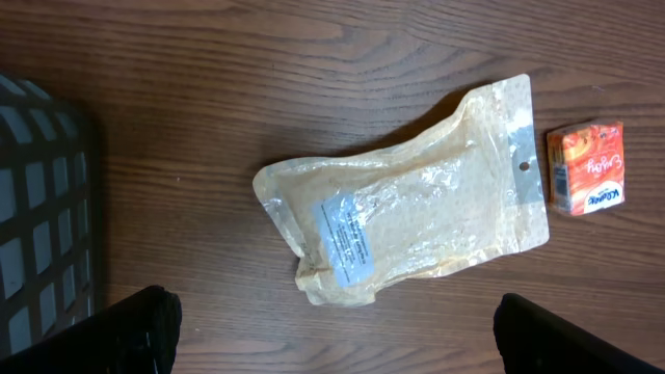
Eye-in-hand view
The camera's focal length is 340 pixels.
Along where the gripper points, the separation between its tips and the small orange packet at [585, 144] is 19.7 cm.
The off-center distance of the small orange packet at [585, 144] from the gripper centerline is 21.2 cm to the right.
